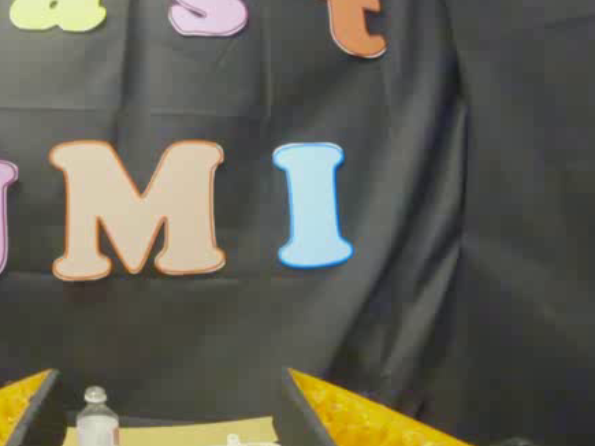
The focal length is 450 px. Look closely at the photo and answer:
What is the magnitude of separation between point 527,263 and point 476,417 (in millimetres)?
439

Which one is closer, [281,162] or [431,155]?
[281,162]

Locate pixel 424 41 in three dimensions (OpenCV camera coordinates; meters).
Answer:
(0.413, -0.598, 1.210)

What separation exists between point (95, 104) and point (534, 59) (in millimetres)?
1112

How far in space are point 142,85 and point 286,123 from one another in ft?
1.143

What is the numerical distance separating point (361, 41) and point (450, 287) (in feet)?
2.551

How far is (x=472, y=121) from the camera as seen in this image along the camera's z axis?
117.4cm

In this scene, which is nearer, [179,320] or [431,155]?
[179,320]

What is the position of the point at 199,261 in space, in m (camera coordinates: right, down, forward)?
(-0.204, 0.095, 0.921)

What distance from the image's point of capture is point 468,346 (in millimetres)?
1050

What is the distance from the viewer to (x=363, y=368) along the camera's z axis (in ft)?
3.296

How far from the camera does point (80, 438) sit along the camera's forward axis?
1.689 feet

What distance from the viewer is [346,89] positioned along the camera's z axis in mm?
1106

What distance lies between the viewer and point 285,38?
105.1cm

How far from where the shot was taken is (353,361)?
3.271 feet

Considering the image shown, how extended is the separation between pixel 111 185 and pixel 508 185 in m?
0.949

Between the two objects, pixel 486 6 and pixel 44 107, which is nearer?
pixel 44 107

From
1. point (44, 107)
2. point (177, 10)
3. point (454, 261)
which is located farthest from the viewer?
point (454, 261)

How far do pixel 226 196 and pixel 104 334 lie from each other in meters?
0.427

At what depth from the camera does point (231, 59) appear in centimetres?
100.0

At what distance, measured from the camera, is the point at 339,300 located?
100.3 centimetres

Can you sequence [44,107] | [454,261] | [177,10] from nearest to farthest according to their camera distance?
[44,107], [177,10], [454,261]

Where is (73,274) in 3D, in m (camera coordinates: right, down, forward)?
(-0.449, 0.126, 0.824)
